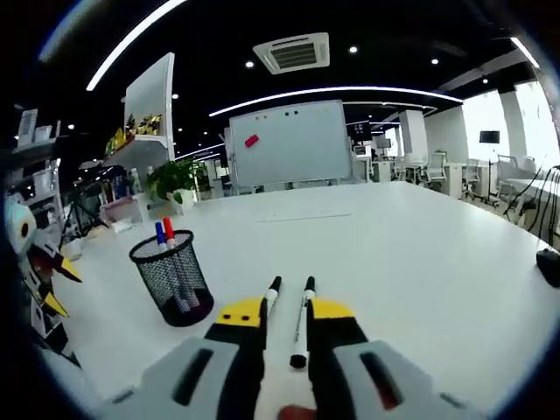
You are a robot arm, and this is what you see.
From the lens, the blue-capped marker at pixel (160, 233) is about 0.196 meters away.
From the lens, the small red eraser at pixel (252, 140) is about 1.322 meters away.
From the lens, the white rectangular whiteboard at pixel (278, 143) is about 1.298 meters away.
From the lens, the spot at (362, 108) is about 5.024 meters away.
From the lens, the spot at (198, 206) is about 1.012 meters away.
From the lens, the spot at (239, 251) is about 0.361 meters away.
